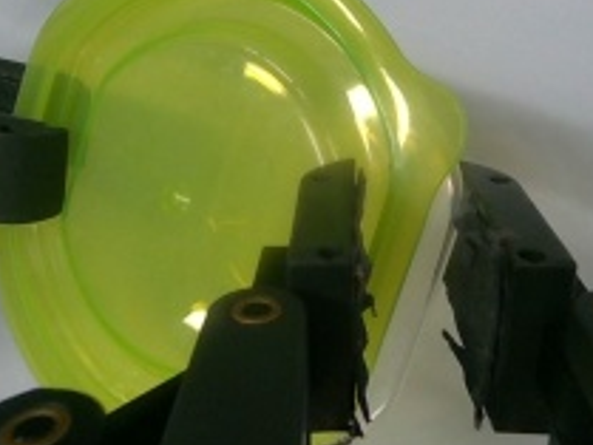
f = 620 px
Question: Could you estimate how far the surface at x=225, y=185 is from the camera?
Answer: 0.129 meters or so.

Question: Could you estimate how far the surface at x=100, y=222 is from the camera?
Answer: 0.140 meters or so.

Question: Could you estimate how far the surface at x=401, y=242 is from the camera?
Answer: 0.103 meters or so.

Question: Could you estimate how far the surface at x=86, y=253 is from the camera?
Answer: 0.141 meters or so.

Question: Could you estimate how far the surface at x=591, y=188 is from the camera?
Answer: 0.160 meters or so.

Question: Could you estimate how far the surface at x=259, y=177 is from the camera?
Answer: 0.126 meters or so.

